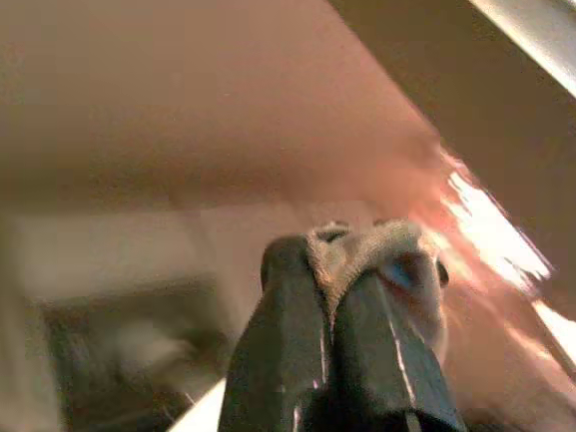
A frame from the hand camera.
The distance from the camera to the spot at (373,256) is 7.8 centimeters.
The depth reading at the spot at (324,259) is 7.6 centimeters.
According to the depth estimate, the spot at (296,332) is 6.1 centimeters from the camera.
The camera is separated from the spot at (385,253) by 8.0 centimeters.
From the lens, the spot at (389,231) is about 8.2 centimeters away.
